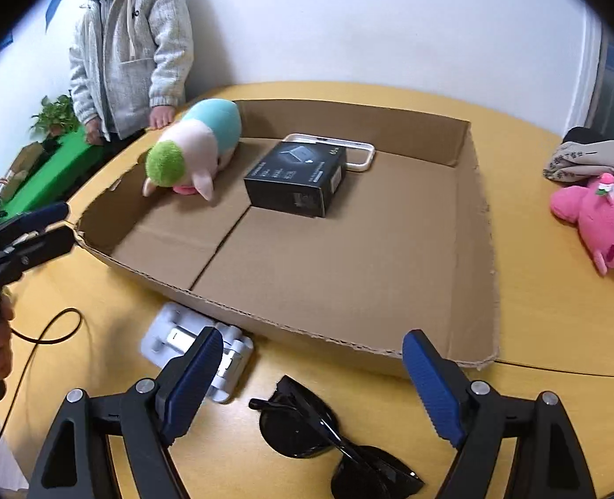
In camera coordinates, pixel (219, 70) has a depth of eighty-seven centimetres.
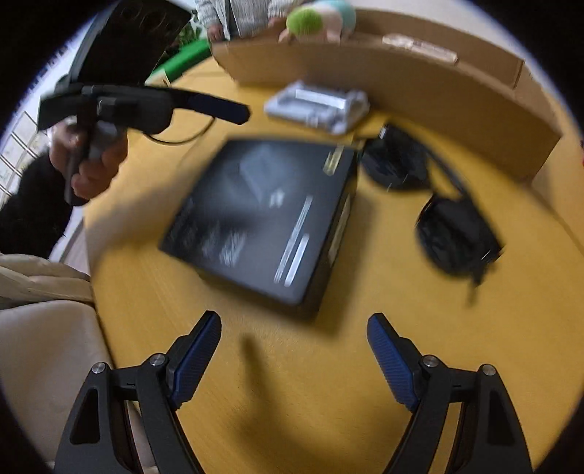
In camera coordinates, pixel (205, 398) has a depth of twelve centimetres.
